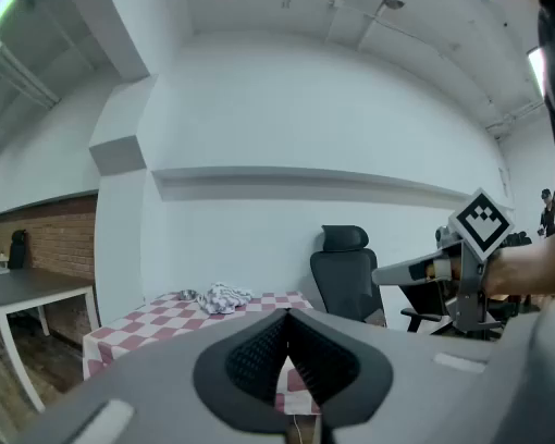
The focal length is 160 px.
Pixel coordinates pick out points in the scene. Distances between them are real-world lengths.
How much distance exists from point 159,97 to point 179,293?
48.38 inches

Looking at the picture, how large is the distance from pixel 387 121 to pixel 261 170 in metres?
1.155

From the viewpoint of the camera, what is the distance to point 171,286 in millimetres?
899

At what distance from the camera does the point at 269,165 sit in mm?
907

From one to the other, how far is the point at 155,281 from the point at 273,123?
1.206 meters

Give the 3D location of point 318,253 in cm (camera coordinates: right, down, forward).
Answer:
(22.8, 17.4, 88.9)

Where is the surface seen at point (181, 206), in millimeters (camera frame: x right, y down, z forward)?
(-622, -105, 979)

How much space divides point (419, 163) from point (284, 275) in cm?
142.3

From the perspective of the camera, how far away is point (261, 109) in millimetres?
959

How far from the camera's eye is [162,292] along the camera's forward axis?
0.867 metres

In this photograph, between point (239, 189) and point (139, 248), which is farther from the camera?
point (239, 189)

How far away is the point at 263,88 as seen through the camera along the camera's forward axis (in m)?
0.988

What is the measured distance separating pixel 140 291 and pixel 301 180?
46.83 inches

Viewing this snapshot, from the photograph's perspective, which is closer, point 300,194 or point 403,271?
point 403,271

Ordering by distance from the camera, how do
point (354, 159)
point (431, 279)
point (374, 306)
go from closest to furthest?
1. point (431, 279)
2. point (374, 306)
3. point (354, 159)

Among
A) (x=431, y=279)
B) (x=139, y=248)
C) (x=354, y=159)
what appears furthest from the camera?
(x=354, y=159)

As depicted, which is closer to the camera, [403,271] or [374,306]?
[403,271]

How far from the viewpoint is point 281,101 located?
38.68 inches

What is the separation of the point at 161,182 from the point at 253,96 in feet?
2.756

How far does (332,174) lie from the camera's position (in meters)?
1.019

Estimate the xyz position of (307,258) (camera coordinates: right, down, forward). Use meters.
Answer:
(0.191, 0.234, 1.021)

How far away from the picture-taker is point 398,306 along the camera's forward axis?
105.2cm

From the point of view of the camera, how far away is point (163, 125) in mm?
882
